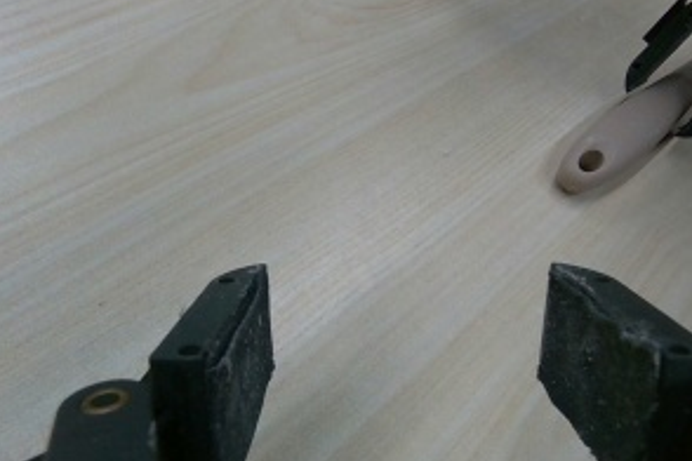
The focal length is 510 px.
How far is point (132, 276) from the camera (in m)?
0.155
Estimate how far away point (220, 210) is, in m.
0.172
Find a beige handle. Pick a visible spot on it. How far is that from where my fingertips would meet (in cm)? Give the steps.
Where the fingertips would meet: pixel (410, 297), depth ≈ 11.4 cm
Beige handle: pixel (631, 128), depth ≈ 22.4 cm
Ahead = object depth − fingertip depth = 22.4 − 11.4 = 11.0 cm
Right of the fingertips ≈ 10.7 cm
Down from the fingertips ≈ -6.7 cm
Total distance = √(ahead² + right² + down²) = √(11.0² + 10.7² + (-6.7)²) = 16.7 cm
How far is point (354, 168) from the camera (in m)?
0.195
